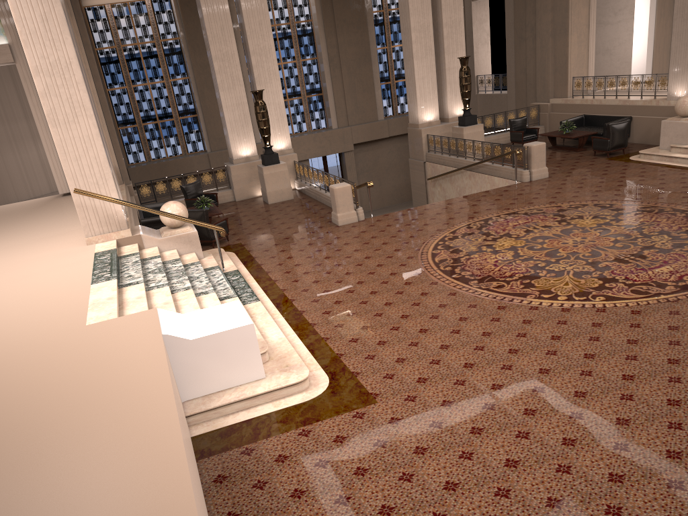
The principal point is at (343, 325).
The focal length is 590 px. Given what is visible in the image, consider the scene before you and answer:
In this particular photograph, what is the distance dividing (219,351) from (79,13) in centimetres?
1217

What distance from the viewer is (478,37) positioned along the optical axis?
22.7 metres

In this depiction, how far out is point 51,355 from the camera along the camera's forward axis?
5.83m

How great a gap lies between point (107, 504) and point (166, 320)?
307 cm

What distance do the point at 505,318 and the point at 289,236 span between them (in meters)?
6.23

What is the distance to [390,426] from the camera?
5.60 metres

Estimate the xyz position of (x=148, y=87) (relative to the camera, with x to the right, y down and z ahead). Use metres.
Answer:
(-7.19, -8.77, 21.73)

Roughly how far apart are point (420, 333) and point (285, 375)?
185 cm

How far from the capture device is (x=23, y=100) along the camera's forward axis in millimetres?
20594

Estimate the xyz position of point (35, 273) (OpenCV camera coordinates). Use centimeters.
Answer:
(-457, -77, 877)

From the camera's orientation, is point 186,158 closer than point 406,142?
Yes

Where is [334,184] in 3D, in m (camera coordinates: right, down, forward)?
(-0.21, -3.02, 12.65)

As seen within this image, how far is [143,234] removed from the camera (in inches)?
404

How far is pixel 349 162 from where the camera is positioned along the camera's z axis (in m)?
24.4

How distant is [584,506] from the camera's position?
14.2ft

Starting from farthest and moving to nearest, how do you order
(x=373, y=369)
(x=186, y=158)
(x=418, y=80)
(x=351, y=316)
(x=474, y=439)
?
(x=186, y=158)
(x=418, y=80)
(x=351, y=316)
(x=373, y=369)
(x=474, y=439)

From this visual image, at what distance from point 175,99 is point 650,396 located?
69.3 ft

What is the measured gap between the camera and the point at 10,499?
3.77 meters

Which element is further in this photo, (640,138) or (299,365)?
(640,138)

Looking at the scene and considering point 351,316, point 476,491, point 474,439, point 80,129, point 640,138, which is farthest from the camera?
point 640,138

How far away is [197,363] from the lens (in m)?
6.21

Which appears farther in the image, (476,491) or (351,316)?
(351,316)

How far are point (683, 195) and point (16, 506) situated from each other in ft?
38.7
